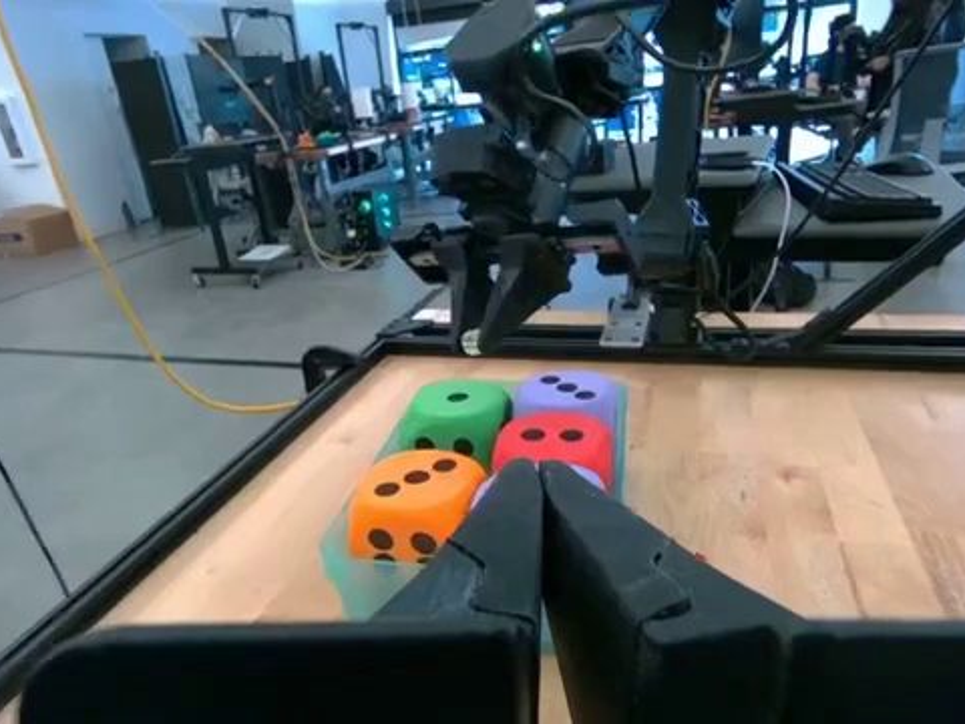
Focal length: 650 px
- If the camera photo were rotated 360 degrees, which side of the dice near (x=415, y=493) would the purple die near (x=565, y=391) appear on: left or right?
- right
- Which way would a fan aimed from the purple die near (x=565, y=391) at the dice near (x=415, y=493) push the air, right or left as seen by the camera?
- left
